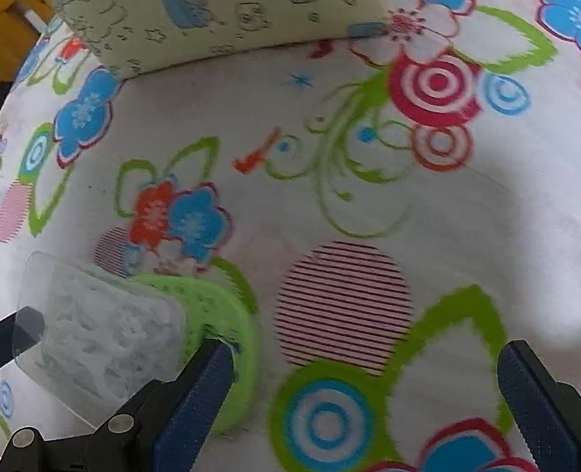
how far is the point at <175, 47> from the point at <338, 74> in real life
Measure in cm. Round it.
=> My estimate is 11 cm.
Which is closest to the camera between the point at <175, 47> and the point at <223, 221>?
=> It looks like the point at <223, 221> is nearer.
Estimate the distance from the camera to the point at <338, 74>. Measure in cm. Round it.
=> Looks like 20 cm.
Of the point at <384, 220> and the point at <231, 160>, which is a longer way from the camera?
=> The more distant is the point at <231, 160>.
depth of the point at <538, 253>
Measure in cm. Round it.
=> 14 cm.
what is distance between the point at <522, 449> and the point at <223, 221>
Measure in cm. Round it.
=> Roughly 17 cm in a straight line.
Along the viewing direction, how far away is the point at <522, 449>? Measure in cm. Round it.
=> It's roughly 11 cm from the lens.
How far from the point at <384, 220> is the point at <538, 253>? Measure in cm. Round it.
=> The distance is about 7 cm.
